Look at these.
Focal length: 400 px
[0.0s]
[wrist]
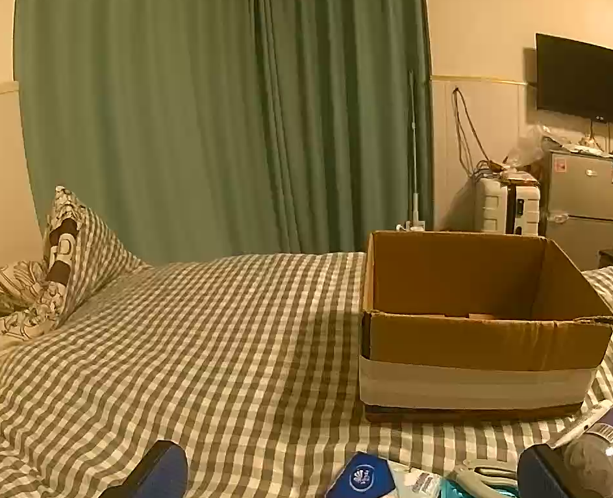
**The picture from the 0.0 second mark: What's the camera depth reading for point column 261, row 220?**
About 2.235m

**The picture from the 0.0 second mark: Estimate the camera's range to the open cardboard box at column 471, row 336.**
About 0.273m

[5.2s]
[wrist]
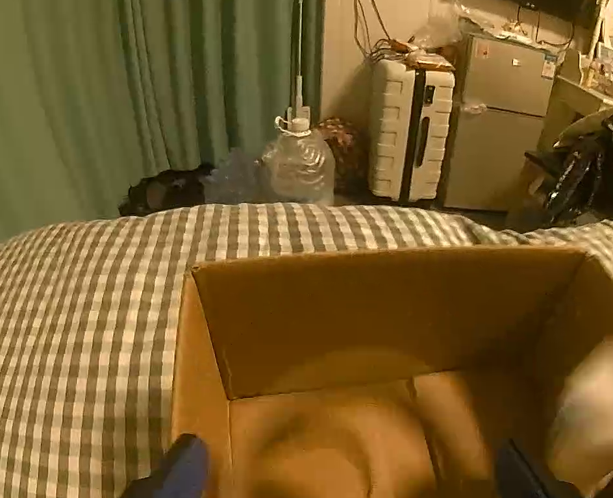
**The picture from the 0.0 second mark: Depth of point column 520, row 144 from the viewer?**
About 1.894m

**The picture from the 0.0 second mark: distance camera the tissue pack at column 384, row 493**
About 0.241m

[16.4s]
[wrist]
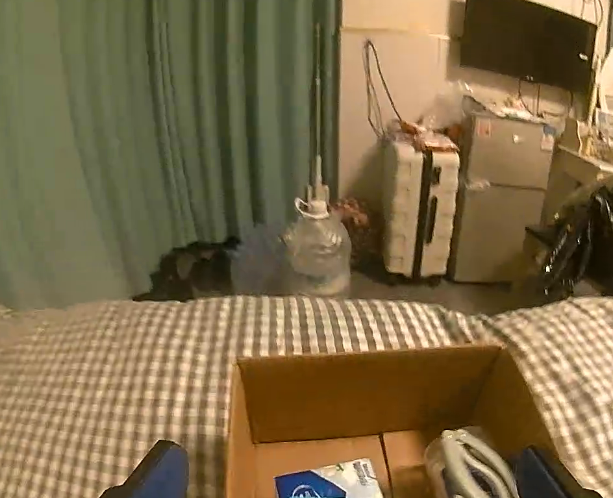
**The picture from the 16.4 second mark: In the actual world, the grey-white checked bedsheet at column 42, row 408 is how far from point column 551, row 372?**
About 0.609m

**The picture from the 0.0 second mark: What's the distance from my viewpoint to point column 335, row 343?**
About 0.452m

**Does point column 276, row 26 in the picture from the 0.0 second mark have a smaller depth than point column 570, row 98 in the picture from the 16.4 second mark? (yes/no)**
No

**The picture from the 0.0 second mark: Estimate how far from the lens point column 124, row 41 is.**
About 1.106m

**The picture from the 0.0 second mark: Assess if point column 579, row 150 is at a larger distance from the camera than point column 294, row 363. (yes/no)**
Yes

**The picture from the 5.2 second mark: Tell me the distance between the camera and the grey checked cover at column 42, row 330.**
About 0.296m

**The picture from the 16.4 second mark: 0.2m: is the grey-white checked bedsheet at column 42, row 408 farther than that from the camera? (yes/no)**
Yes

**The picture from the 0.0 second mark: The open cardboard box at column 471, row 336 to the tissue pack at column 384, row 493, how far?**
About 0.134m

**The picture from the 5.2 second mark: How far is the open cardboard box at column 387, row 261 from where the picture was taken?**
About 0.180m

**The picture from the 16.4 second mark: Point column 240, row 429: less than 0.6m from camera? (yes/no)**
Yes

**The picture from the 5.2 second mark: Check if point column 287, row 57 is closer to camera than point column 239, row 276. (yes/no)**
No

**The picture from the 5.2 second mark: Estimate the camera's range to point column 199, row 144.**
About 2.018m

